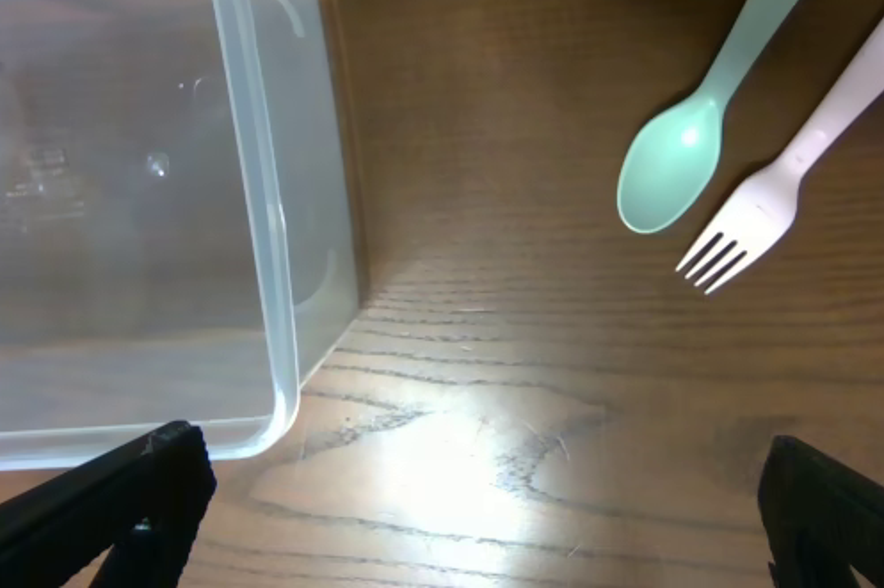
To line up with the gripper, the spoon at [673, 151] must be moved to the left in this image.
The horizontal direction the spoon at [673, 151] must move in the image to reach the container at [136, 301] is left.
Which way the container at [136, 301] moves to reach the pale fork at [753, 222], left or right in the image: right.
Considering only the image's vertical axis, the way the container at [136, 301] lies from the spoon at [673, 151] is down.
